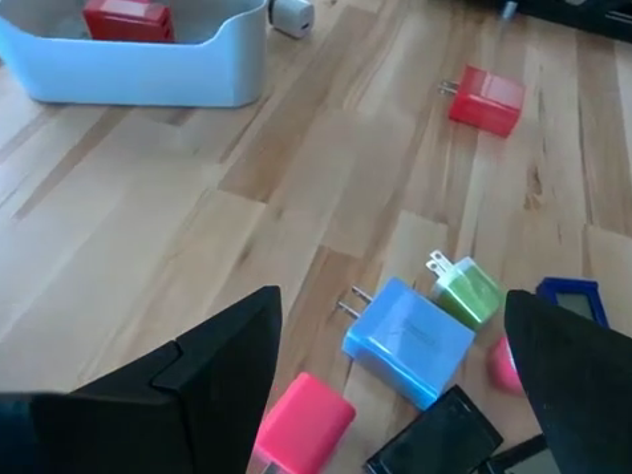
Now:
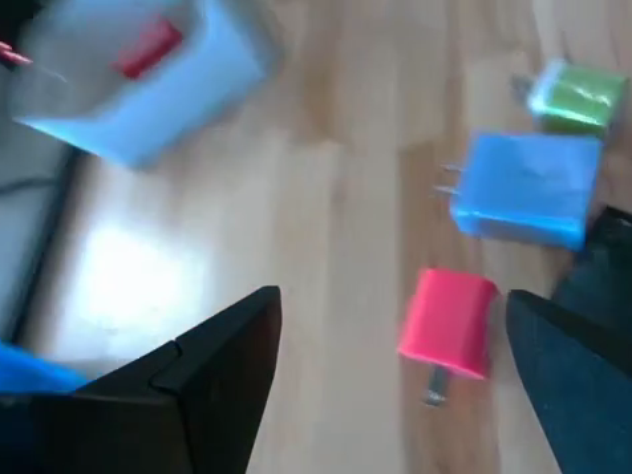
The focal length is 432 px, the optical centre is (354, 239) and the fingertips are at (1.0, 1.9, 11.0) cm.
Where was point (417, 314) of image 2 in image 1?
[280, 410]
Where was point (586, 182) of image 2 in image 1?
[453, 362]
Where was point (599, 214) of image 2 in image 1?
[448, 389]
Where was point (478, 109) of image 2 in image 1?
[396, 253]
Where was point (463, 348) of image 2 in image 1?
[307, 461]
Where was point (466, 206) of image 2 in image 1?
[360, 332]
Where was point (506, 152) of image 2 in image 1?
[407, 304]
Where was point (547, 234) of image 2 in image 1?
[408, 387]
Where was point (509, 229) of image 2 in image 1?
[381, 367]
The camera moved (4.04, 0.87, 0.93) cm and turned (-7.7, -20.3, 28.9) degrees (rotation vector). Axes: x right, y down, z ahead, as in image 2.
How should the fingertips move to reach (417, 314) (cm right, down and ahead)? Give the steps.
Match in image 1: (280, 410)
Lens distortion: small
Corrected for the turn = (280, 410) rotated by (7.7, 20.3, -28.9) degrees = (506, 328)
Parallax in x = 506 - 417 = 89 px
Pixels from centre = 506 - 354 = 152 px
Depth = (focal length · move right - pixels from centre · move ahead) / parallax = (432 · 4.04 - 152 · 0.93) / 89 = (1745.28 - 141.36) / 89 = 1603.92 / 89 = 18.0 cm
Right of the camera = (x - centre x) · depth / focal length = (417 - 354) · 18.0 / 432 = 2.6 cm
Down from the camera = (y - centre y) · depth / focal length = (314 - 239) · 18.0 / 432 = 3.1 cm
Offset = (right, down, depth) - fingertips = (2.6, 3.1, 18.0) - (1.0, 1.9, 11.0) = (1.6, 1.2, 7.0) cm
Would the fingertips close on that exact spot? no
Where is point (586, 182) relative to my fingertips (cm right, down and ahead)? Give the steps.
Match in image 1: (453, 362)
Lens distortion: small
Corrected for the turn = (453, 362) rotated by (7.7, 20.3, -28.9) degrees = (669, 205)
Parallax in x = 669 - 586 = 83 px
Pixels from centre = 669 - 354 = 315 px
Depth = (focal length · move right - pixels from centre · move ahead) / parallax = (432 · 4.04 - 315 · 0.93) / 83 = (1745.28 - 292.95) / 83 = 1452.33 / 83 = 17.5 cm
Right of the camera = (x - centre x) · depth / focal length = (586 - 354) · 17.5 / 432 = 9.4 cm
Down from the camera = (y - centre y) · depth / focal length = (182 - 239) · 17.5 / 432 = -2.3 cm
Offset = (right, down, depth) - fingertips = (9.4, -2.3, 17.5) - (1.0, 1.9, 11.0) = (8.4, -4.2, 6.5) cm
Would the fingertips close on that exact spot? no
